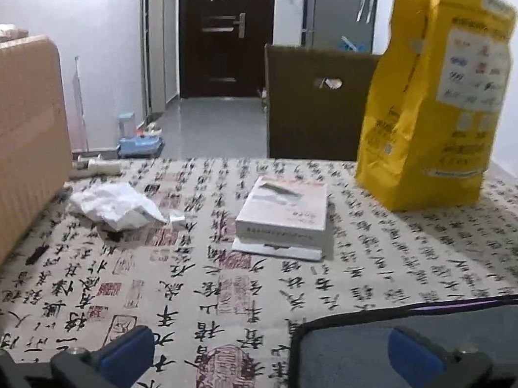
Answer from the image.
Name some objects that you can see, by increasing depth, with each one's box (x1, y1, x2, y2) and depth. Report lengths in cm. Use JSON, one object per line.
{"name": "white crumpled tissue", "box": [69, 182, 167, 231], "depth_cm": 40.0}
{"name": "white box", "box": [235, 177, 328, 253], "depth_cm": 40.7}
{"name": "brown cardboard box", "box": [266, 46, 379, 161], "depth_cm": 106.4}

